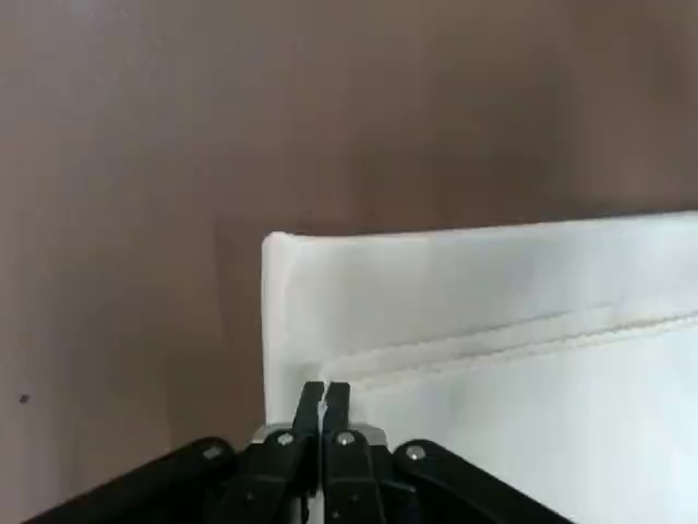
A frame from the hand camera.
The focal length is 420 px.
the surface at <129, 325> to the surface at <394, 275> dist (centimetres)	11.5
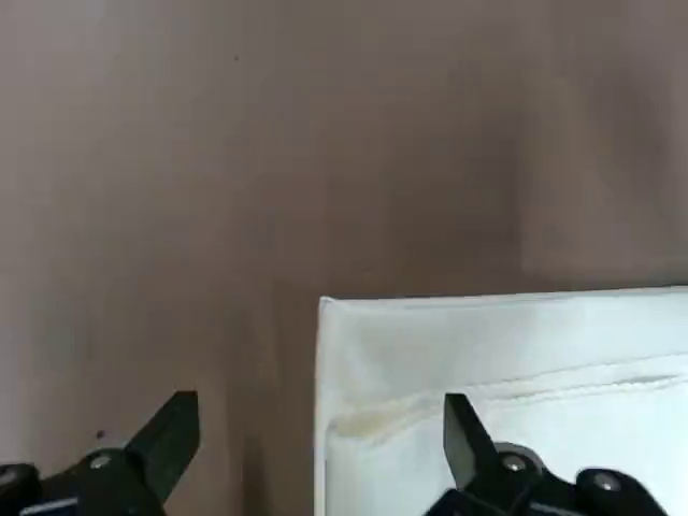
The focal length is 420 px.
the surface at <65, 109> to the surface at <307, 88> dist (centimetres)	11.3
